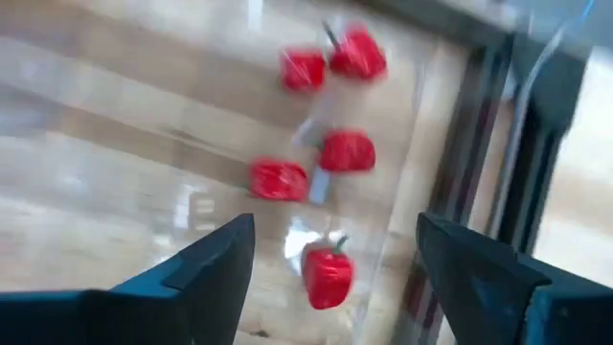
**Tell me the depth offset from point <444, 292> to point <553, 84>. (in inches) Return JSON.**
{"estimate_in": 5.4}

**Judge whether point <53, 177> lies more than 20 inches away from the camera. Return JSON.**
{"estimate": false}

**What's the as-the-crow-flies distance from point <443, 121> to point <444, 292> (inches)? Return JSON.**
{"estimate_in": 6.4}

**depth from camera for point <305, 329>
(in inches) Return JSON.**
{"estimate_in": 8.2}

